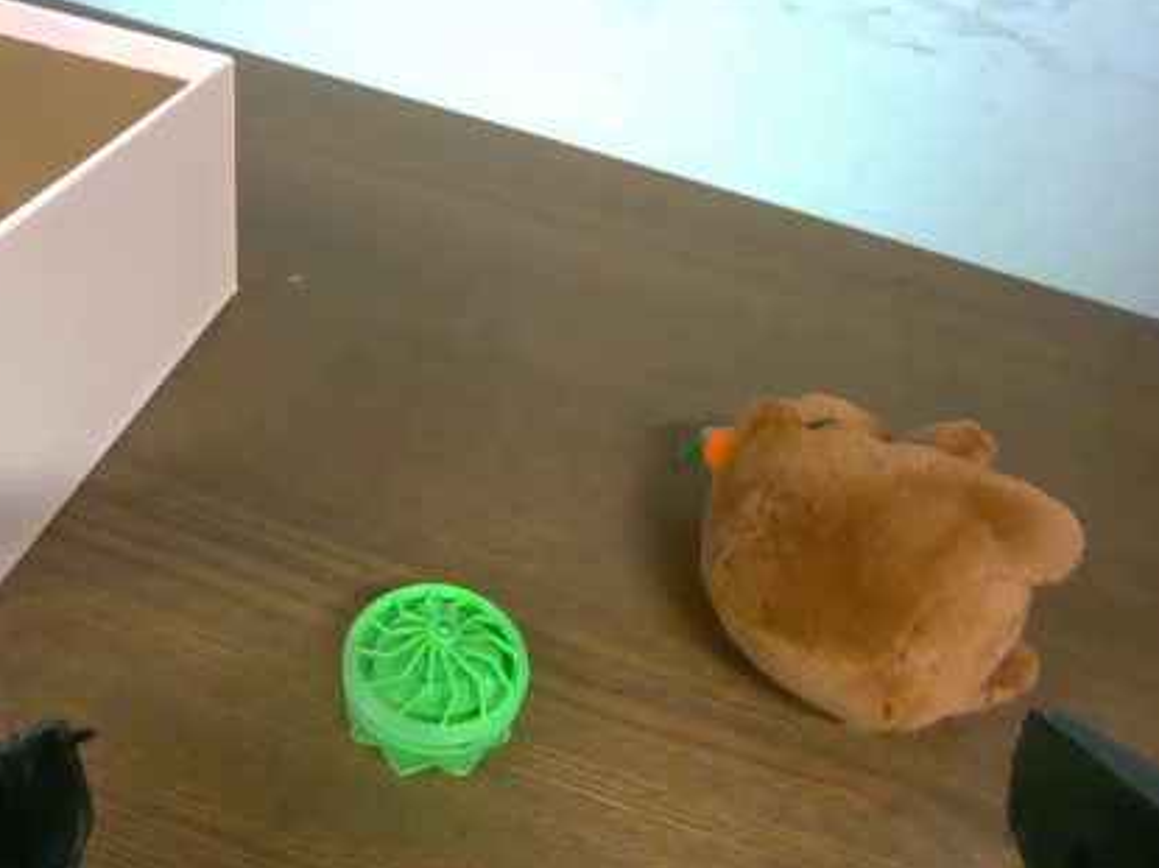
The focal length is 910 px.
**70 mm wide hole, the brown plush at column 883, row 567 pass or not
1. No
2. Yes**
1

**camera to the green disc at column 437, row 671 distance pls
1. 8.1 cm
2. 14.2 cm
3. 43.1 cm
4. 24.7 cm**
4

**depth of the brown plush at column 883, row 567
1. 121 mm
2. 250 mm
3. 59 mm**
2

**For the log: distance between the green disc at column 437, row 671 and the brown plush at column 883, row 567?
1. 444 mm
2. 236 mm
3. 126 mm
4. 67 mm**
3

